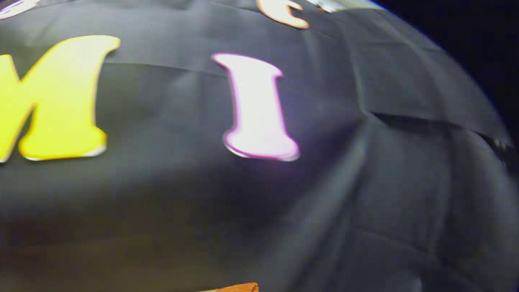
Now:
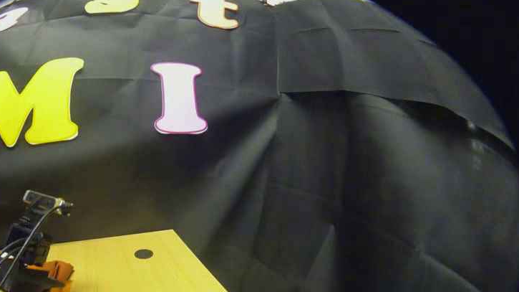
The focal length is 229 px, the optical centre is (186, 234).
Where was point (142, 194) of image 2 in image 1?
[200, 245]
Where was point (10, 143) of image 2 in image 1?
[0, 156]
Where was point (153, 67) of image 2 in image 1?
[217, 57]
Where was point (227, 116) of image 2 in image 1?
[317, 137]
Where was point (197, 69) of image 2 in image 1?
[276, 69]
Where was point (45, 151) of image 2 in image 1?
[53, 172]
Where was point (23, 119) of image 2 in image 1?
[21, 120]
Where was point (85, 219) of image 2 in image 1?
[113, 276]
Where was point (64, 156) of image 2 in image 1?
[82, 181]
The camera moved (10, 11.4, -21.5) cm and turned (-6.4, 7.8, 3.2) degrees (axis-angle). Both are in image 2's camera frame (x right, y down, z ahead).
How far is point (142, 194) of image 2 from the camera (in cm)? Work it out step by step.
Match in image 1: (200, 245)
Lens distortion: too large to triangulate
Depth ≈ 70.8 cm
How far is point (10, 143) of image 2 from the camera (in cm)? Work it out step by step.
Match in image 1: (0, 156)
Lens distortion: too large to triangulate
Depth ≈ 43.8 cm
